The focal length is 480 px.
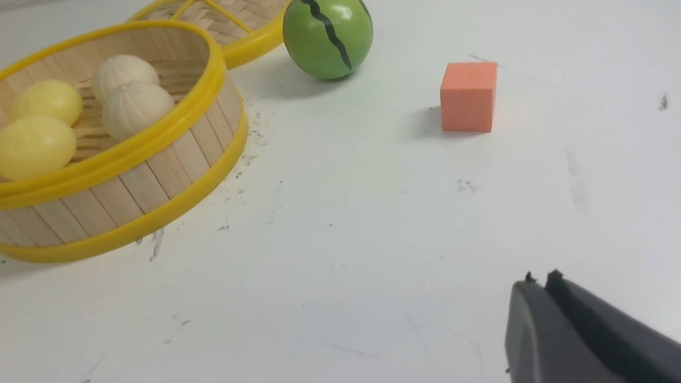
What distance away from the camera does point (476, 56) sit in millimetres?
415

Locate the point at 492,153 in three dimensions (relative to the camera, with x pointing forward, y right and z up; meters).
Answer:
(0.328, 0.096, 0.032)

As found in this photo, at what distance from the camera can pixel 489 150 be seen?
33.1 centimetres

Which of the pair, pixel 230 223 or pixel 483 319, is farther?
pixel 230 223

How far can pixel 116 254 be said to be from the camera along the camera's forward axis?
331 millimetres

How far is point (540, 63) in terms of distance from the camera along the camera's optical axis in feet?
1.28

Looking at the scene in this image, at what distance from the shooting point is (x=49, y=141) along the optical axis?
13.52 inches

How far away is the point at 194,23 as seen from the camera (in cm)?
49.3

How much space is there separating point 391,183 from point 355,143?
55mm

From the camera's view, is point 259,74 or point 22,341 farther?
point 259,74

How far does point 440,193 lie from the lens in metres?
0.31

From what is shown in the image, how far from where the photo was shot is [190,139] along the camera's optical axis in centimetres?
32.2

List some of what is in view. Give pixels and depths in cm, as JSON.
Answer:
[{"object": "basket", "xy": [160, 175], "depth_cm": 31.9}]

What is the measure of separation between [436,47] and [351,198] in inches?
7.63

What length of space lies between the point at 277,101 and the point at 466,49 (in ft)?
0.57

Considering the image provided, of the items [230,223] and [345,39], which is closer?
[230,223]

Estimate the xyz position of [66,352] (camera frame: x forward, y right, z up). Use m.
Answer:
(0.281, -0.165, -0.089)

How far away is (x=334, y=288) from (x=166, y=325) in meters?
0.10
